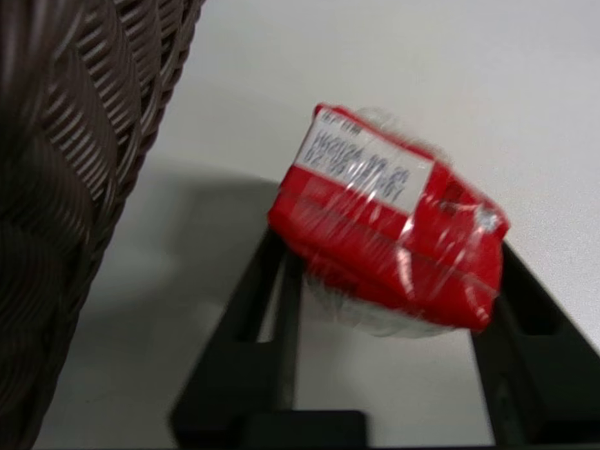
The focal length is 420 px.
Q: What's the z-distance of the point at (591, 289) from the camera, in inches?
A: 6.3 in
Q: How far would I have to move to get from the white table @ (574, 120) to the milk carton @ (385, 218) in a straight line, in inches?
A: 6.1 in
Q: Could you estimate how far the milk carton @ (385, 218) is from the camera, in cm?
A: 7.7 cm
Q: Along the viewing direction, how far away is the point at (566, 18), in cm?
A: 18.9 cm
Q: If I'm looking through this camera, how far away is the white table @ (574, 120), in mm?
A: 177 mm
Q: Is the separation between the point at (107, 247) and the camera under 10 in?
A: yep
